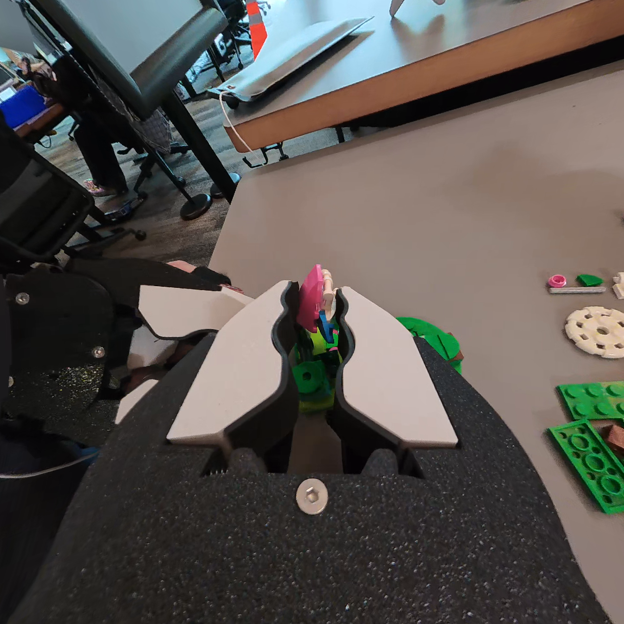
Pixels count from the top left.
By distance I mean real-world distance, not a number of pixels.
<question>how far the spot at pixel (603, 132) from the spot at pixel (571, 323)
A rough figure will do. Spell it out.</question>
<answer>eighteen centimetres</answer>
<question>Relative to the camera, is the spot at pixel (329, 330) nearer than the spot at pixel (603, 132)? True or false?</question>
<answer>true</answer>
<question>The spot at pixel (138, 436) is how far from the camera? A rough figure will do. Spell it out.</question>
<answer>six centimetres</answer>
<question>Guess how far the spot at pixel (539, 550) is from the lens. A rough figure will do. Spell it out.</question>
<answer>five centimetres</answer>
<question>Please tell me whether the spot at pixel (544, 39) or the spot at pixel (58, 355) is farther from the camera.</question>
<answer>the spot at pixel (544, 39)</answer>
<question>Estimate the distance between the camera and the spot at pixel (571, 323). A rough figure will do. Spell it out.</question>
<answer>fourteen centimetres</answer>
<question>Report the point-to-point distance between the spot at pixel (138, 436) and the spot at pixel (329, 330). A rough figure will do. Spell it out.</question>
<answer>eight centimetres</answer>
